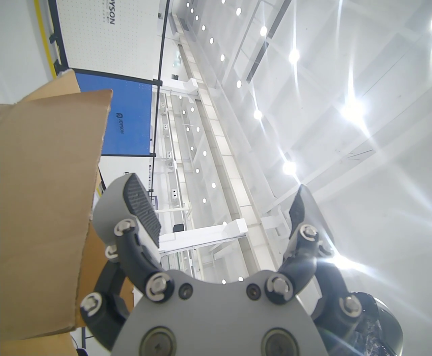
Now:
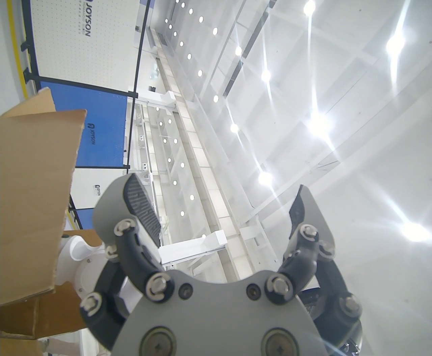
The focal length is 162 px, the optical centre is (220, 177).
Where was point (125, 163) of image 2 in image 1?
[151, 151]
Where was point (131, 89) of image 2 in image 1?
[156, 77]
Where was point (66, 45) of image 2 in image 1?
[92, 35]
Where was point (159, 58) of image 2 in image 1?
[181, 45]
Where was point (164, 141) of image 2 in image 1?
[187, 129]
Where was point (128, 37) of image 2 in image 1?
[151, 24]
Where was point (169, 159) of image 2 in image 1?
[192, 148]
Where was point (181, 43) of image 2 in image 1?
[203, 28]
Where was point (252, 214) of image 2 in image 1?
[274, 203]
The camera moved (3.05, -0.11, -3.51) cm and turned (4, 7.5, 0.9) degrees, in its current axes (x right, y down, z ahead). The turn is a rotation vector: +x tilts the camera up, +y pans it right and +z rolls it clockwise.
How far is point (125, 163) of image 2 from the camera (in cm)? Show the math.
In image 1: (151, 151)
Lens distortion: small
Corrected for the turn = (151, 151) rotated by (-4, -7.5, -0.9) degrees = (125, 162)
Disparity in y = 162 - 163 = -1 px, too small to triangulate
Depth ~ 291.2 cm
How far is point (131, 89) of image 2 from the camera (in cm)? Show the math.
In image 1: (156, 77)
Lens distortion: small
Corrected for the turn = (156, 77) rotated by (-4, -7.5, -0.9) degrees = (132, 88)
Disparity in x = 132 - 131 = 1 px, too small to triangulate
Depth ~ 200.4 cm
